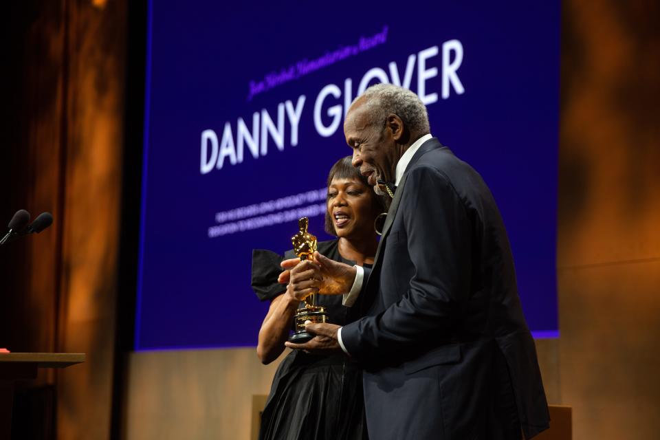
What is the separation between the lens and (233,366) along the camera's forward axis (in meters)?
4.98

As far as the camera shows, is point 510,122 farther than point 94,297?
No

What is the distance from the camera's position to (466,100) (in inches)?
142

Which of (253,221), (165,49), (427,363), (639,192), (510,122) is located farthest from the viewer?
(165,49)

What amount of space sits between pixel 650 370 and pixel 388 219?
1397 mm

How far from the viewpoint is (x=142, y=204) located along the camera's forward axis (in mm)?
6094

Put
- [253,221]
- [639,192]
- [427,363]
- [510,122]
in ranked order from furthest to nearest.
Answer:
[253,221] > [510,122] > [639,192] > [427,363]

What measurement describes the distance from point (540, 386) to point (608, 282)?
128 cm

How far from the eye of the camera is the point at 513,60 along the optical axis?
11.1 ft

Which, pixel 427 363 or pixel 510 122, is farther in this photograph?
pixel 510 122

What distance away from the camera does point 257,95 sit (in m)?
5.01

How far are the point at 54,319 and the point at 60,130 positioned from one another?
157 centimetres

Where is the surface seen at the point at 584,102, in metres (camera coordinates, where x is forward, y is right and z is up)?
(3.08, 0.99, 0.46)

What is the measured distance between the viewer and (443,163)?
1840mm

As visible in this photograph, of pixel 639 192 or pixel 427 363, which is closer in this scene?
pixel 427 363

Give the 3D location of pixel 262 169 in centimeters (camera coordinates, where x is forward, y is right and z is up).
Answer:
(486, -41, 31)

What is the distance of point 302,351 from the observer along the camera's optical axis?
240 cm

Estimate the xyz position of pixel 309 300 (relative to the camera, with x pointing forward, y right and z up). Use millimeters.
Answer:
(2172, -56, -222)

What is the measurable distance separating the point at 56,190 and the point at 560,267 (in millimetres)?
4687

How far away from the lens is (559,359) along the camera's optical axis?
10.2 feet

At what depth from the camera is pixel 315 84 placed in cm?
455

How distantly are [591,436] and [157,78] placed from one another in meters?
4.30

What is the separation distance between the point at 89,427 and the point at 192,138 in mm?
2340
